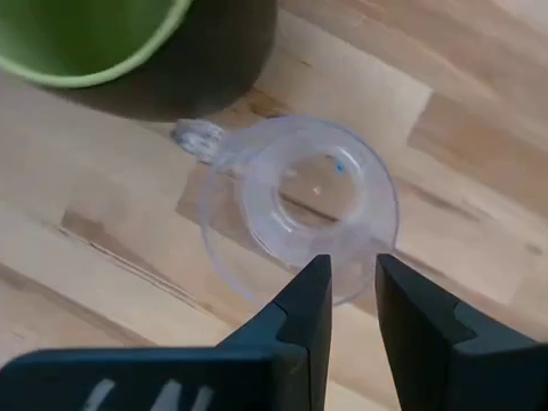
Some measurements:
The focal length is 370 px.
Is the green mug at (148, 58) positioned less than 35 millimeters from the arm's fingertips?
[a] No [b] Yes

a

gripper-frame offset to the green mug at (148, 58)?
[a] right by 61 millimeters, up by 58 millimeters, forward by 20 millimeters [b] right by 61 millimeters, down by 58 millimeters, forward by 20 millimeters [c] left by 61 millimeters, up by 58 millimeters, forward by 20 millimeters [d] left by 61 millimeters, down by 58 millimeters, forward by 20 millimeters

c

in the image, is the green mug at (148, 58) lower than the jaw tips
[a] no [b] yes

a

